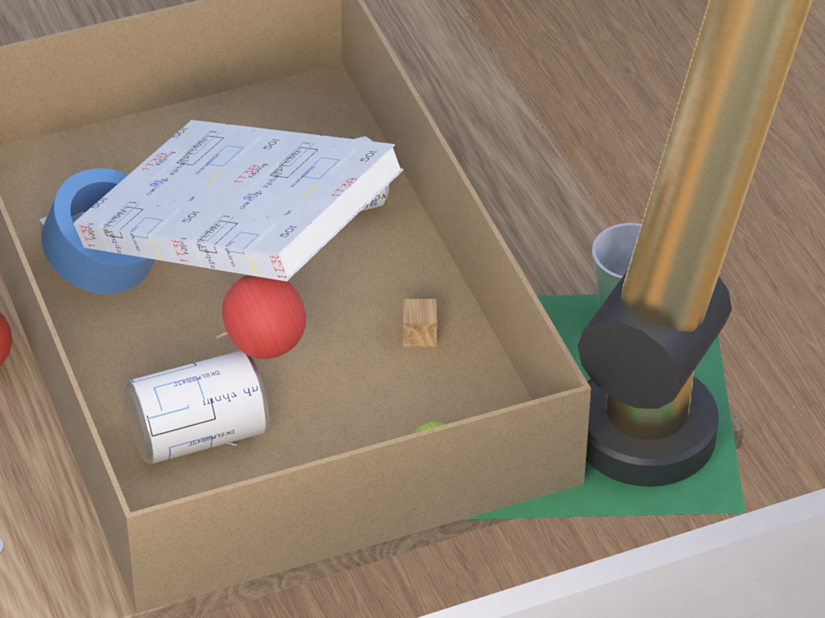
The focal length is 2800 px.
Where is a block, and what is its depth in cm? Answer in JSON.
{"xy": [419, 323], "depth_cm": 248.8}
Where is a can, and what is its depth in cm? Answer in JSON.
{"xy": [196, 406], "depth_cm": 236.3}
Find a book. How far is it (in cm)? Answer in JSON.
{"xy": [239, 198], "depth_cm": 242.5}
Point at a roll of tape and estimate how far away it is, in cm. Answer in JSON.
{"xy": [70, 246], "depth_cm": 249.5}
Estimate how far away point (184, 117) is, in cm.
272.8
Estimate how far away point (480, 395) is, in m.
2.47
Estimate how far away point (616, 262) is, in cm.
253.9
